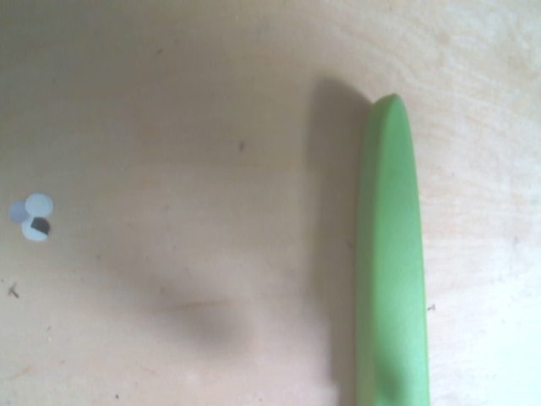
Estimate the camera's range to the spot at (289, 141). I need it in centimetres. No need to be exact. Depth: 17 cm.
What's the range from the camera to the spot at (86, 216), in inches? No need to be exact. Roughly 7 in from the viewpoint.
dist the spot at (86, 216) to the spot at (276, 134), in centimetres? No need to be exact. It's about 7 cm.
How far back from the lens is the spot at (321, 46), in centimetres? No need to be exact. That's 17 cm.
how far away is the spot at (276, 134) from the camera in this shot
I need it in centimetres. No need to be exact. Around 17 cm.
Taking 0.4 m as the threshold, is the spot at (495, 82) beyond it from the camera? no
